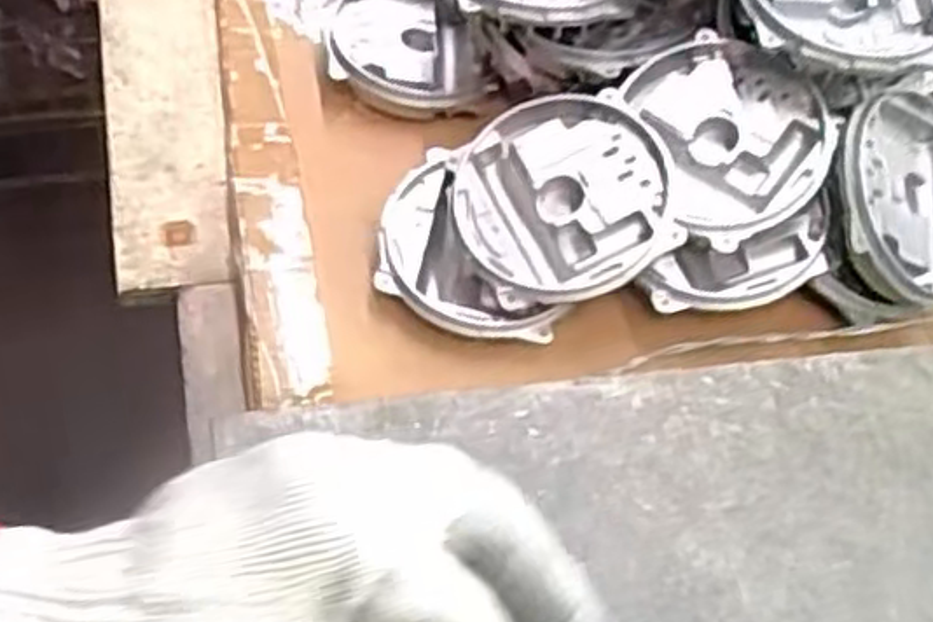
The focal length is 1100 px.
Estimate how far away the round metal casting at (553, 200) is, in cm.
55.8
